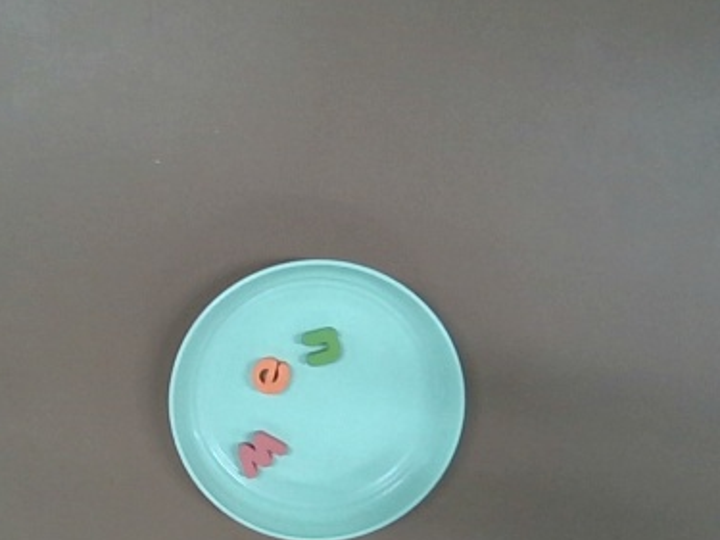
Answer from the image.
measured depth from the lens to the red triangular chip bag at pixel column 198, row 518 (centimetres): red triangular chip bag not visible
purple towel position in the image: purple towel not found
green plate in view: yes
